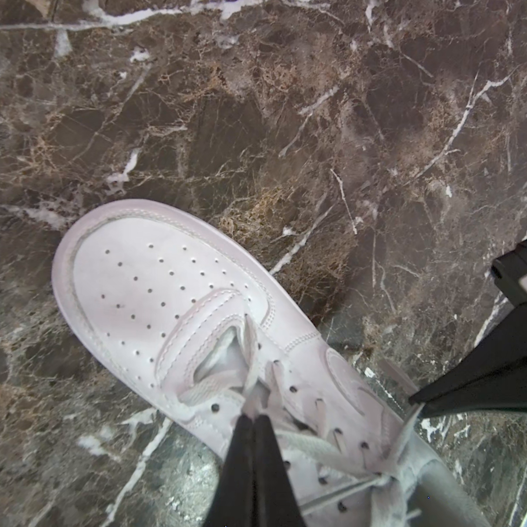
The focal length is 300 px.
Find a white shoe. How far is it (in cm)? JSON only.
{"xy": [179, 312], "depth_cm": 14.0}
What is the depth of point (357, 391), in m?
0.161
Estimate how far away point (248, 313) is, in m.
0.148
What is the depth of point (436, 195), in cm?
29.4
